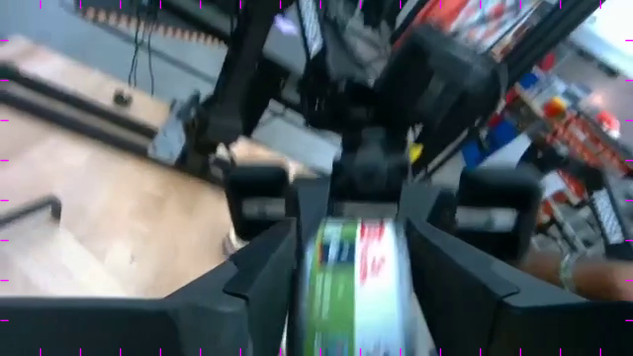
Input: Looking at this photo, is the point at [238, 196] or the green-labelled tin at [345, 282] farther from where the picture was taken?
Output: The point at [238, 196]
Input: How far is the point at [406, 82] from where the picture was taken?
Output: Approx. 247 mm
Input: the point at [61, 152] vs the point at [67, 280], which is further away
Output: The point at [61, 152]
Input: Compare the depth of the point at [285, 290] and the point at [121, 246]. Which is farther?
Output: The point at [121, 246]
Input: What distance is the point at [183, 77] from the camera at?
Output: Approx. 2377 mm
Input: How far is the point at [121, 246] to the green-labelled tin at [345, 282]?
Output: Approx. 503 mm
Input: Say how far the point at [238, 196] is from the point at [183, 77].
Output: Approx. 2487 mm
